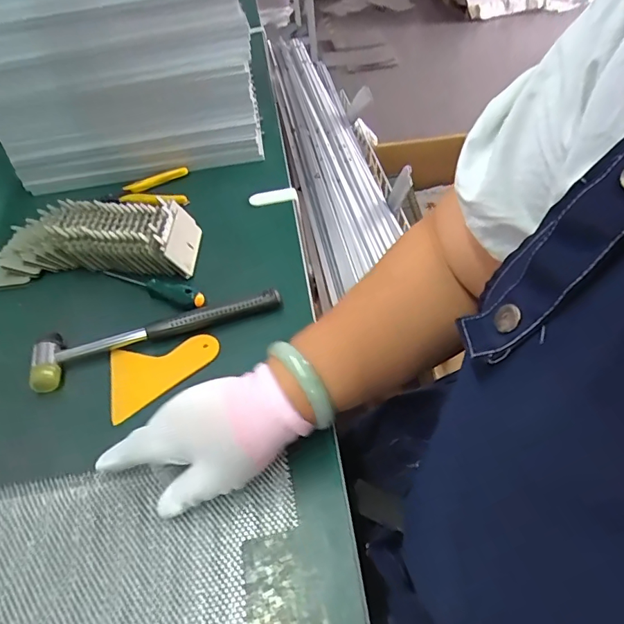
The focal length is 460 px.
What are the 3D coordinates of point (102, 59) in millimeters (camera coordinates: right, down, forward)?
(-243, -294, 543)

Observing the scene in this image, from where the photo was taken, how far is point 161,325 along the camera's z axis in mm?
451

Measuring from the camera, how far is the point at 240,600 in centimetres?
29.9

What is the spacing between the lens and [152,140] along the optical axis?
62.7 centimetres

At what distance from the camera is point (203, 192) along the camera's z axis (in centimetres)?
69.2

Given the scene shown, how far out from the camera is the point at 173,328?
1.471 ft

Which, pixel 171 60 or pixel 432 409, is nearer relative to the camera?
pixel 432 409

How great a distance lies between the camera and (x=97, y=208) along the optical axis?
54.2 centimetres

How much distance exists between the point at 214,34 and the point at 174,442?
1.619ft

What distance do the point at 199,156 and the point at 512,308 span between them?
1.767 ft

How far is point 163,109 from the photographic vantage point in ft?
1.98

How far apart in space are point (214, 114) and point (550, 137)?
49.3cm

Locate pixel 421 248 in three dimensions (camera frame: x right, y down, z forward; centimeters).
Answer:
(8.3, -4.8, 35.2)

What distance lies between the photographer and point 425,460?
35.5 centimetres

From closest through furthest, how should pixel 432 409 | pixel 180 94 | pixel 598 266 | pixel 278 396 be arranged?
pixel 598 266, pixel 278 396, pixel 432 409, pixel 180 94

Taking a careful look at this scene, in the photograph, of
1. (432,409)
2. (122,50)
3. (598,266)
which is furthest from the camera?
(122,50)

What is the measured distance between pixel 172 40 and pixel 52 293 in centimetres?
32.6

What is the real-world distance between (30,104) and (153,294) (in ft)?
1.04

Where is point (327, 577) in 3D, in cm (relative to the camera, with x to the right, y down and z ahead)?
(1.0, 17.3, 30.2)

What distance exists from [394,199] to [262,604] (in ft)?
2.15

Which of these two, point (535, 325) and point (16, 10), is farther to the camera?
point (16, 10)

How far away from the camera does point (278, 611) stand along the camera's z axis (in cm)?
29.3

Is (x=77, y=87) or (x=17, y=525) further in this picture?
(x=77, y=87)
